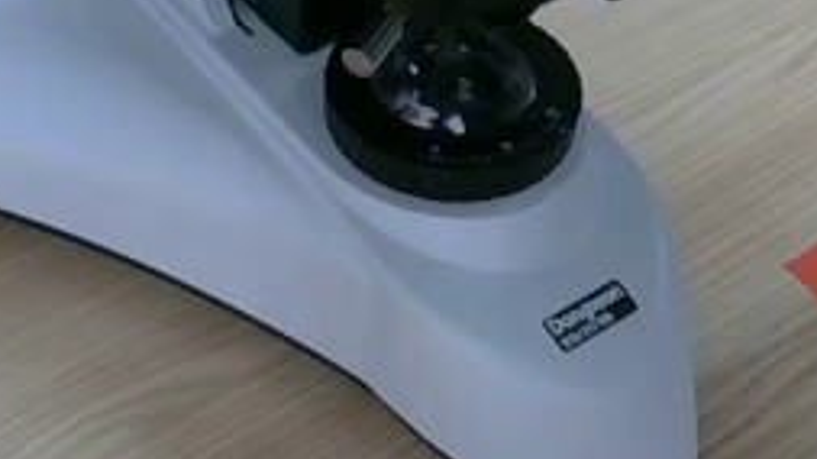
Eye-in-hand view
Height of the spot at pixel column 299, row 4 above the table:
4 in
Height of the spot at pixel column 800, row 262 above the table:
0 in
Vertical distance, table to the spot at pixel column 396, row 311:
2 in
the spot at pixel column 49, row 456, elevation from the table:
0 in
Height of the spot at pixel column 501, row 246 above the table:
3 in
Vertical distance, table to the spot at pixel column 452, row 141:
3 in
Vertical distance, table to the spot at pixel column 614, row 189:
3 in
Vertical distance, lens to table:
12 in
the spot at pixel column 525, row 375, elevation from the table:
2 in
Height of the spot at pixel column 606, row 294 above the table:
2 in
